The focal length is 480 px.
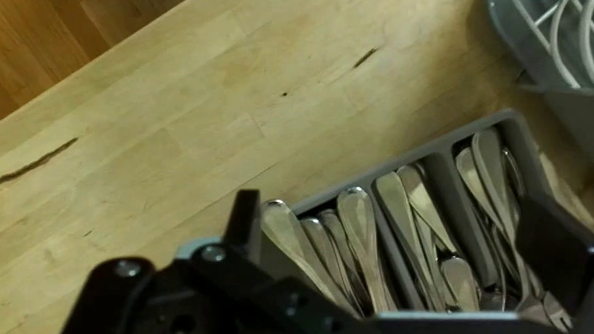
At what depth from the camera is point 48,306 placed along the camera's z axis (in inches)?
15.29

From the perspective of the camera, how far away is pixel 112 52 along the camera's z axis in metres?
0.349

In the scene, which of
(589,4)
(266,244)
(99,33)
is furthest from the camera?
(99,33)

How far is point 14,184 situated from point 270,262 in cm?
20.4

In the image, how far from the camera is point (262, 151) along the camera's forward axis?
0.372 m

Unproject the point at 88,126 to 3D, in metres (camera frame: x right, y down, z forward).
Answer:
(-0.156, -0.030, 0.360)

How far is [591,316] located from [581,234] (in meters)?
0.046

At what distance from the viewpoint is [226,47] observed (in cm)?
35.4

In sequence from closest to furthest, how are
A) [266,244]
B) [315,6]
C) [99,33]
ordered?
[315,6] < [266,244] < [99,33]

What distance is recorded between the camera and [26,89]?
1.213m

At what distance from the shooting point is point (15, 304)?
0.386 metres

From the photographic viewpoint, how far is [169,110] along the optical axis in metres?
0.361

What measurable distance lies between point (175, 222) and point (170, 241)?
0.054 feet

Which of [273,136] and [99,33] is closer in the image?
[273,136]

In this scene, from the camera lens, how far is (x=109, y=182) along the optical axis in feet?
1.213

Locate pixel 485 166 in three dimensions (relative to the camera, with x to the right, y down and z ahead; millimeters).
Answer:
(139, 0, 355)

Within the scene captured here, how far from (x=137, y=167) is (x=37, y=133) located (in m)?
0.076

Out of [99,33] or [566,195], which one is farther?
[99,33]

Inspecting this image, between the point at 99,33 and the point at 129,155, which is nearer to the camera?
the point at 129,155

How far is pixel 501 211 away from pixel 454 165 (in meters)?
0.054

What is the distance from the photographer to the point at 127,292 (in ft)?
0.327

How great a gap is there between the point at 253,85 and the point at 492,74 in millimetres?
185

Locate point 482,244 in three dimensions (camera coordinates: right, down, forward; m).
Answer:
(0.140, 0.058, 0.364)
